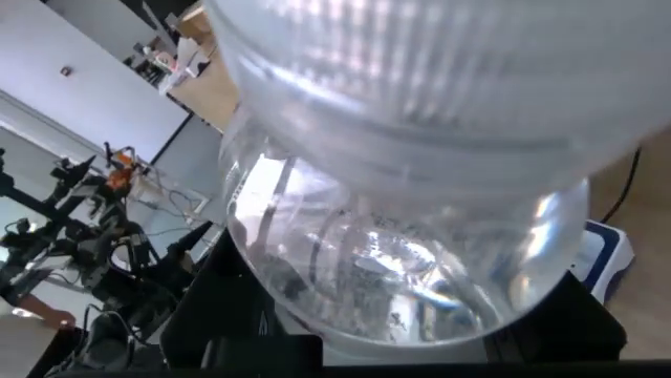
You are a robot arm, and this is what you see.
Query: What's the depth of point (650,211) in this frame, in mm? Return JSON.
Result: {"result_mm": 461}
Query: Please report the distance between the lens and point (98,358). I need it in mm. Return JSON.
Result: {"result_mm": 540}
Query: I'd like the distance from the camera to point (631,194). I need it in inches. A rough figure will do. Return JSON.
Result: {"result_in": 19}
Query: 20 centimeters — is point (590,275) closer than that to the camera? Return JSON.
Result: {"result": false}
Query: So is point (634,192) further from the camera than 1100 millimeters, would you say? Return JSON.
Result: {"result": false}
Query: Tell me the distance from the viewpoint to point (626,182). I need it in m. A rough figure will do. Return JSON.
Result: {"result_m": 0.50}
